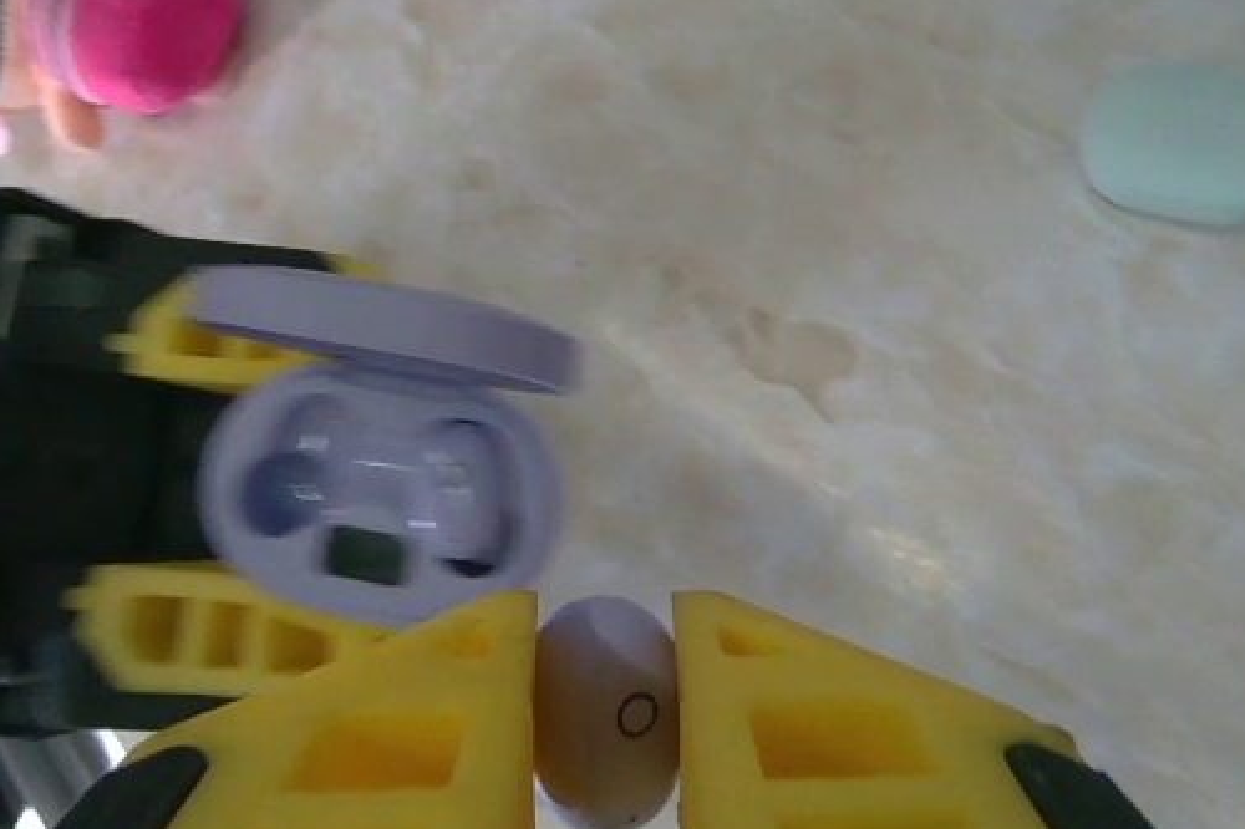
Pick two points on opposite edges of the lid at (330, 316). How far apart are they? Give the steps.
True size ≈ 5.5 cm
Endpoints: (192, 291), (577, 362)
Apparent size = sqrt((577 - 192)^2 + (362 - 291)^2) = 391 px
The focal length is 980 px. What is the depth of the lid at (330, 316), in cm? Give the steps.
Distance from the camera = focal length * true size / apparent size = 980 * 5.5 / 391 = 13.8 cm
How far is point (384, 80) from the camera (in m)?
0.425
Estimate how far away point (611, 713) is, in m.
0.086
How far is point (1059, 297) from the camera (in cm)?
29.3
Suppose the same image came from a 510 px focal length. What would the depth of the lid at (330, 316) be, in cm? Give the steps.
Distance from the camera = focal length * true size / apparent size = 510 * 5.5 / 391 = 7.2 cm
